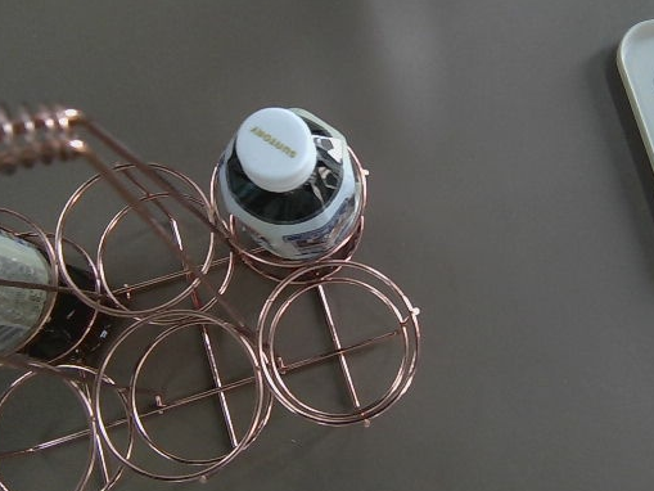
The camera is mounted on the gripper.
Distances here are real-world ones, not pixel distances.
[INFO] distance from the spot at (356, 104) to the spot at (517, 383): 241 millimetres
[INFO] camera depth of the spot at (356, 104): 467 millimetres
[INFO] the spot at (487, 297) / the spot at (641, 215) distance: 137 millimetres
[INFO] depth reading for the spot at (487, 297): 432 millimetres
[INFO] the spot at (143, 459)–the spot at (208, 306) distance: 111 millimetres
